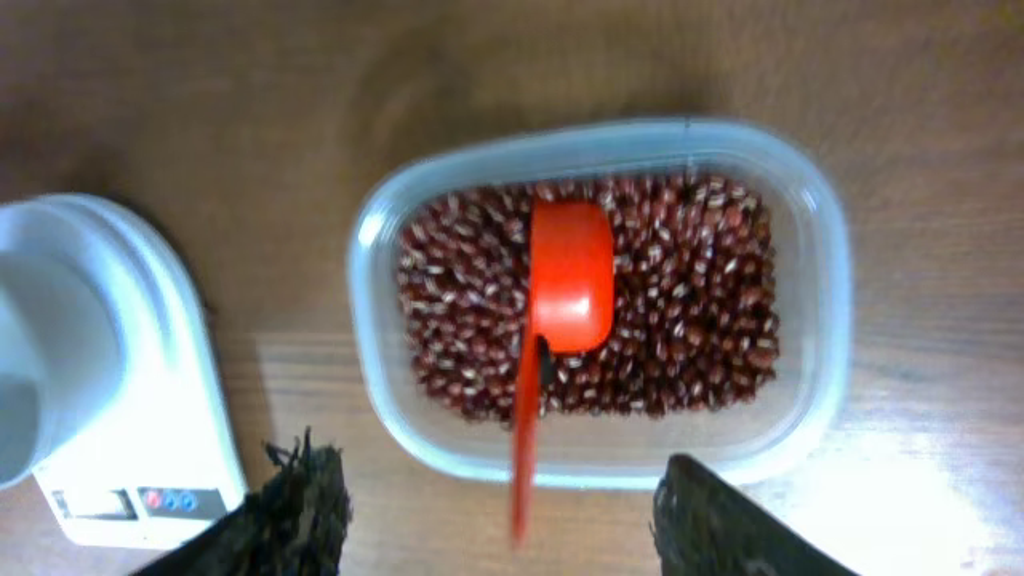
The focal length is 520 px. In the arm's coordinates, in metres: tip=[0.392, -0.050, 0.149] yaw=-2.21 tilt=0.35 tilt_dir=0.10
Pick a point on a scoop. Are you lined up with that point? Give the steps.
Scoop: pixel (570, 301)
Going straight down, the gripper lands at: (571, 345)
Gap right in the picture ≈ 0.001 m
Gap up in the picture ≈ 0.017 m
Picture right, in the arm's axes = (cos(yaw), sin(yaw)) = (cos(-2.21), sin(-2.21)) = (-0.597, -0.803)
Picture up, in the arm's axes = (-sin(yaw), cos(yaw)) = (0.803, -0.597)
Move = gap right × picture right + gap up × picture up = 0.001 × (-0.597, -0.803) + 0.017 × (0.803, -0.597) = (0.013, -0.011) m
Goal = tip + move = (0.392, -0.050) + (0.013, -0.011) = (0.405, -0.061) m
Length of the move = √(0.013² + (-0.011)²) = 0.017 m
Lined up (within 0.02 m)? 0.017 < 0.02, so yes
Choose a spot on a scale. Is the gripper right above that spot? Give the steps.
Scale: pixel (144, 480)
Going straight down, the gripper lands at: (571, 345)
Gap right in the picture ≈ -0.263 m
Gap up in the picture ≈ -0.121 m
Picture right, in the arm's axes = (cos(yaw), sin(yaw)) = (cos(-2.21), sin(-2.21)) = (-0.597, -0.803)
Picture up, in the arm's axes = (-sin(yaw), cos(yaw)) = (0.803, -0.597)
Move = gap right × picture right + gap up × picture up = -0.263 × (-0.597, -0.803) + (-0.121) × (0.803, -0.597) = (0.060, 0.283) m
Goal = tip + move = (0.392, -0.050) + (0.060, 0.283) = (0.452, 0.233) m
Length of the move = √(0.060² + 0.283²) = 0.289 m
Lined up (within 0.02 m)? 0.289 ≥ 0.02, so no
